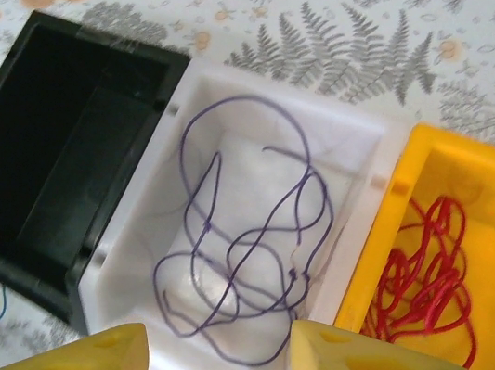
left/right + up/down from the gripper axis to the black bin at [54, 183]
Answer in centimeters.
The in-plane displacement from the gripper axis to the black bin at [54, 183] amounts to 13 centimeters to the left and 4 centimeters down.
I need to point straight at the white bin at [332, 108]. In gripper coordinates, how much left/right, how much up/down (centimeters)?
The alignment correction needed for the white bin at [332, 108] in the gripper frame is 6 centimeters to the right and 4 centimeters up.
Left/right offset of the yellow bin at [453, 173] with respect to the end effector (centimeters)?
Relative to the jaws, the side-to-side position of the yellow bin at [453, 173] is 12 centimeters to the right.
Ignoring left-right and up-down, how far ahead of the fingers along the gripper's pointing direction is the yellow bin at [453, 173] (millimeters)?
Looking down the gripper's axis, the fingertips are behind the yellow bin at [453, 173] by 95 millimeters.
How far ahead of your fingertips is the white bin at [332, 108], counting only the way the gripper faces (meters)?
In the pointing direction, the distance still to close between the jaws and the white bin at [332, 108] is 0.12 meters.
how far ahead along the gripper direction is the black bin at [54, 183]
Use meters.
Along the gripper's pointing direction, the black bin at [54, 183] lies ahead of the fingertips by 0.20 meters.
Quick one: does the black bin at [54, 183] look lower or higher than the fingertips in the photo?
In the photo, the black bin at [54, 183] appears higher than the fingertips.
